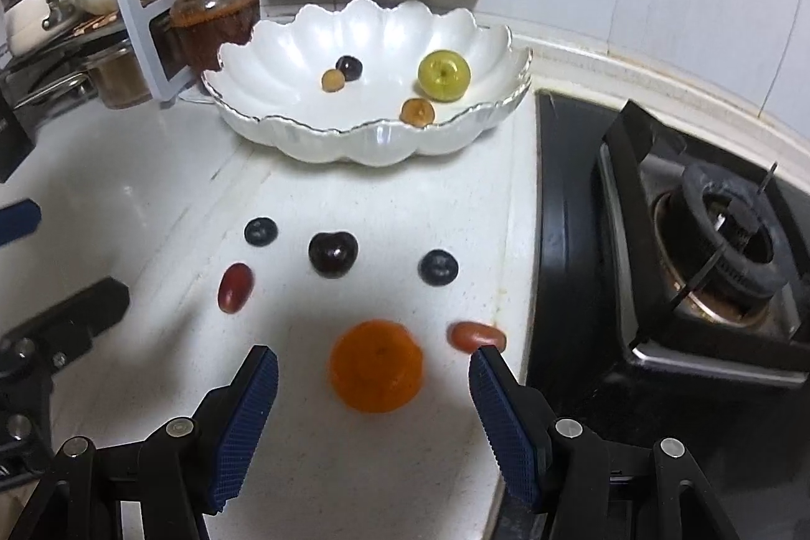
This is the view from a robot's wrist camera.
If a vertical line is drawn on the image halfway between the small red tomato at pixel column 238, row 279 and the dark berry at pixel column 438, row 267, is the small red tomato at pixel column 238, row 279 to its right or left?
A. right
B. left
B
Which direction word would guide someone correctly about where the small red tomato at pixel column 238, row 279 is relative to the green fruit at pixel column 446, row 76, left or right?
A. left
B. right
A
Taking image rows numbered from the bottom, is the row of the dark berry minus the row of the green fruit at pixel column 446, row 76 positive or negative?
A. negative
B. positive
A
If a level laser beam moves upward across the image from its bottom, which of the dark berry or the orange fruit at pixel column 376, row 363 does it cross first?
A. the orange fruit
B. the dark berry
A
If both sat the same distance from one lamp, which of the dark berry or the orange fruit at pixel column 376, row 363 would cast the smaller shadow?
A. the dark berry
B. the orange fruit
A
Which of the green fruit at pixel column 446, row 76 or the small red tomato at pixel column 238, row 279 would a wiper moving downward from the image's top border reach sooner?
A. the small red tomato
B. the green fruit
B
